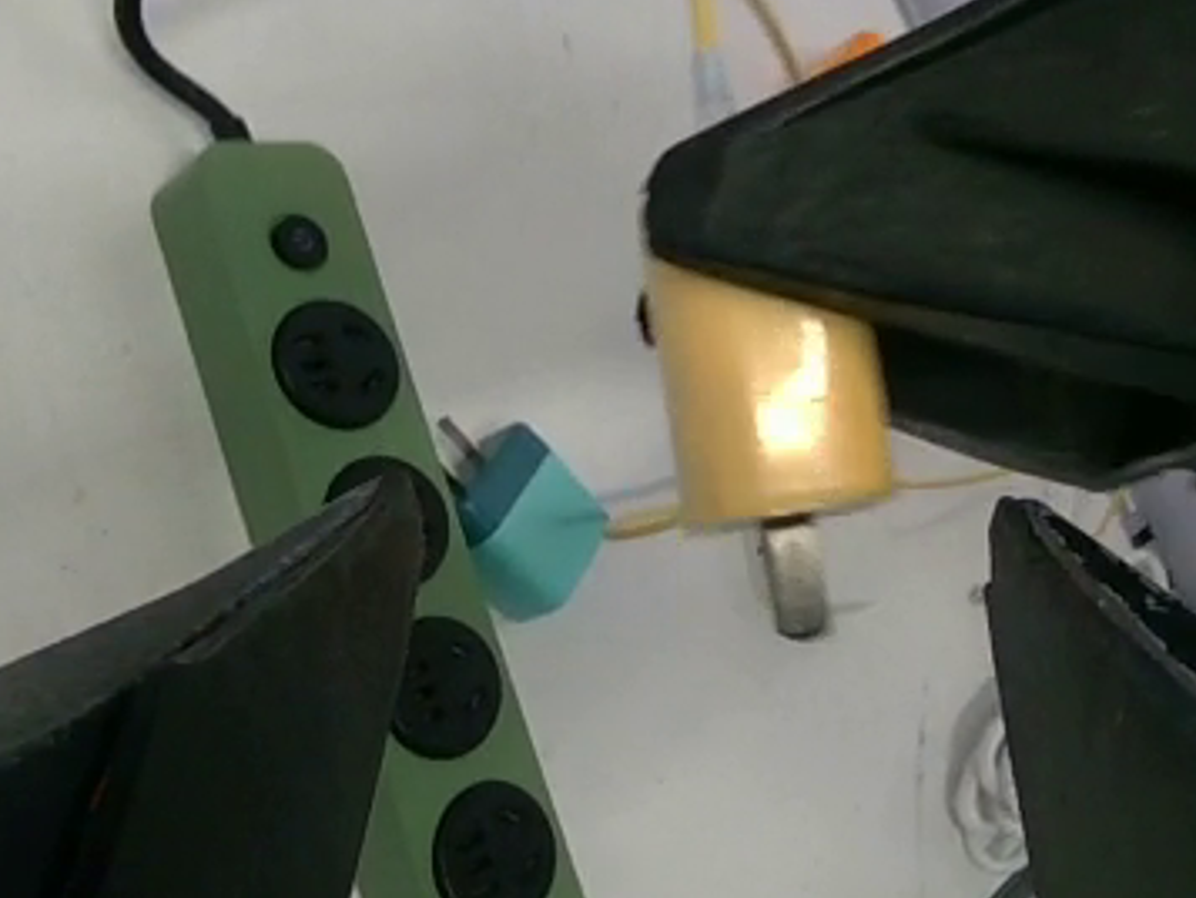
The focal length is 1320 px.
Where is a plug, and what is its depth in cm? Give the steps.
Pixel: (530, 521)
Opposite edges: (502, 430), (562, 600)
Size in pixels = sqrt((562 - 502)^2 + (600 - 430)^2) = 180 px
Actual size: about 5.4 cm
Distance from the camera = focal length * actual size / size in pixels = 1320 * 5.4 / 180 = 39.6 cm
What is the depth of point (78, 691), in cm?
8.6
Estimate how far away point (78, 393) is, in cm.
32.7
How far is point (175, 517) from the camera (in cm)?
33.4
